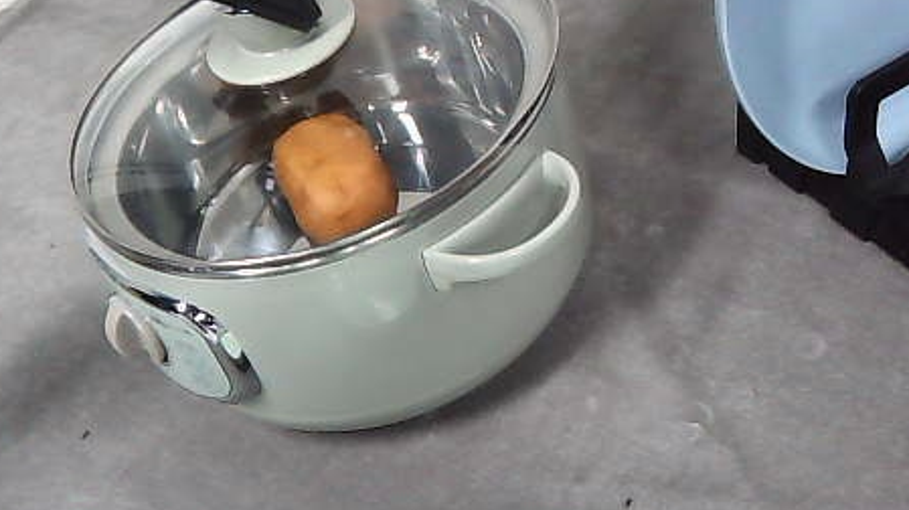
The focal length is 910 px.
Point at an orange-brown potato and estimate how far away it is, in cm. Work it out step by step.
Position in the image: (339, 187)
Endpoints: (287, 195), (377, 155)
Span in pixels = sqrt((377 - 287)^2 + (195 - 155)^2) = 98 px
Physical span: about 5.1 cm
Depth = focal length * physical span / span in pixels = 910 * 5.1 / 98 = 47.4 cm
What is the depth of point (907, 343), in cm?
42.1
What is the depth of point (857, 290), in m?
0.446
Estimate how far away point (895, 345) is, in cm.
42.2
